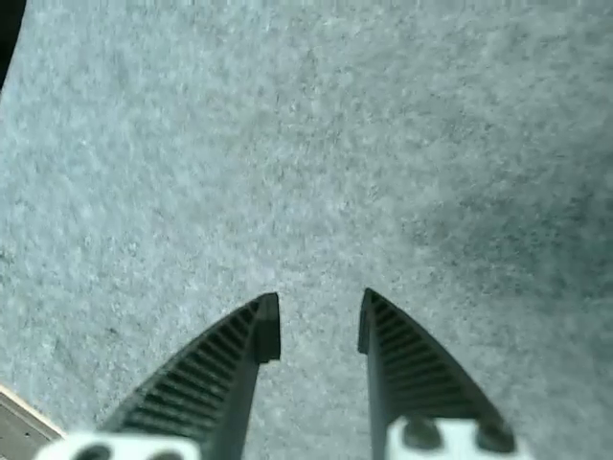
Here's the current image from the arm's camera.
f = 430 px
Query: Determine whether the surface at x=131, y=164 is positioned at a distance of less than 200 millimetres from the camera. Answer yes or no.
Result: No
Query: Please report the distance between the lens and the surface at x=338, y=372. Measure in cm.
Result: I'd estimate 22.6 centimetres.
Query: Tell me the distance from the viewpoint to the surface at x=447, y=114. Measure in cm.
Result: Roughly 21.4 centimetres.
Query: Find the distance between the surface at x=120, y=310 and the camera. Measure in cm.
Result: Around 27.2 centimetres.
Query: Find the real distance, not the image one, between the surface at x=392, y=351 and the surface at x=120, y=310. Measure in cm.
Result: About 21.9 centimetres, straight-line.
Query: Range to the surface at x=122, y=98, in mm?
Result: Looks like 279 millimetres.
